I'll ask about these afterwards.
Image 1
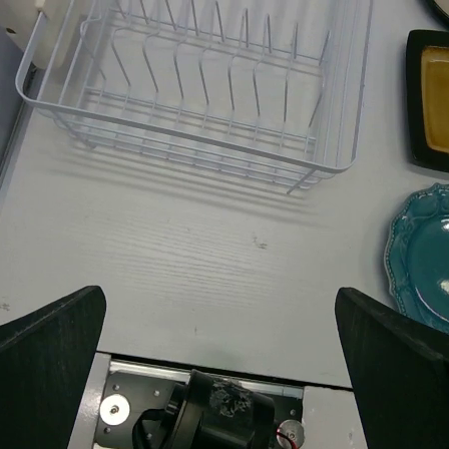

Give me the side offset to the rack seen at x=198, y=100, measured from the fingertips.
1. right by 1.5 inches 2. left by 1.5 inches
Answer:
2.
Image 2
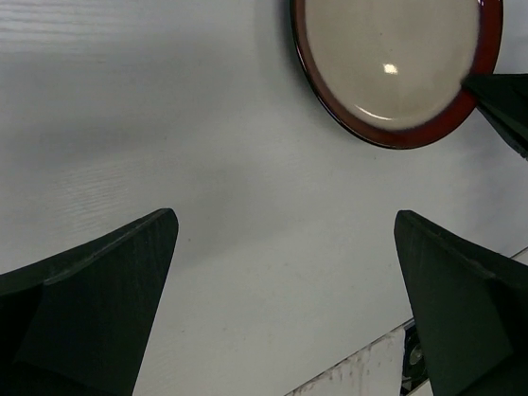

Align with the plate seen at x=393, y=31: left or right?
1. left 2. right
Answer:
2.
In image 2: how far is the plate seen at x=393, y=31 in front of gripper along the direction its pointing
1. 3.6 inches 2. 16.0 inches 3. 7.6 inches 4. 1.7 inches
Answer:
3.
